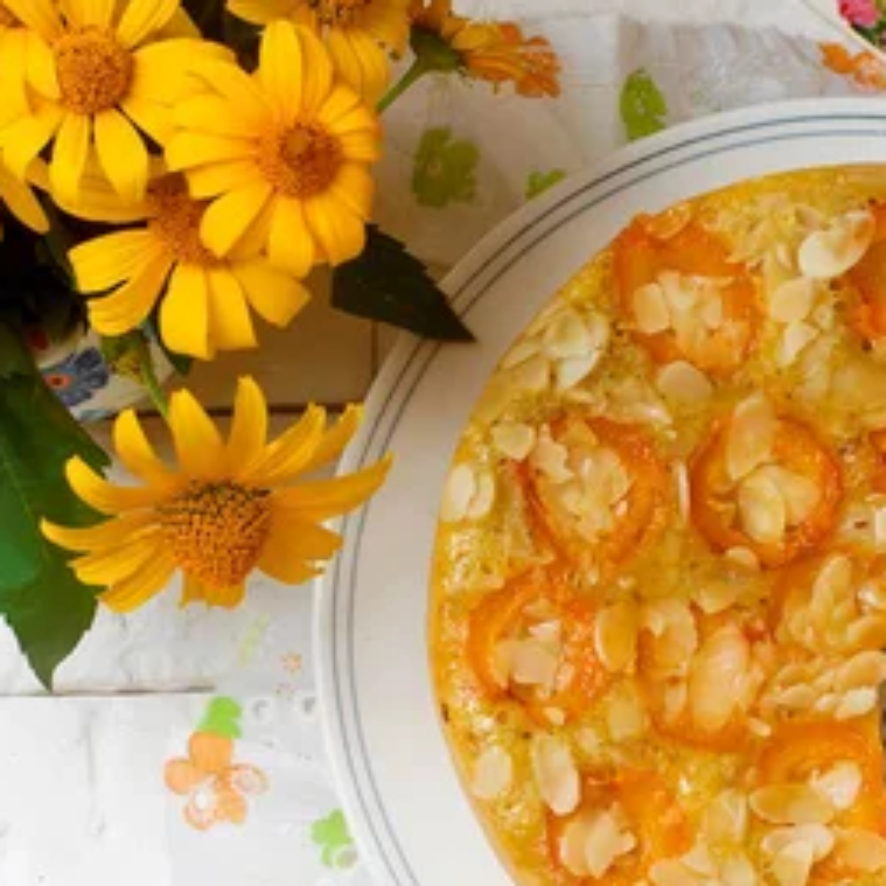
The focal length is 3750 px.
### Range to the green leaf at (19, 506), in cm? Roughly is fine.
I'd estimate 89 cm.

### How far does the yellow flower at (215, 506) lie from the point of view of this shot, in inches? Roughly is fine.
I'd say 33 in.

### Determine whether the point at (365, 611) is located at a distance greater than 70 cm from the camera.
yep

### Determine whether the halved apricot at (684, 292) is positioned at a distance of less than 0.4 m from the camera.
nope

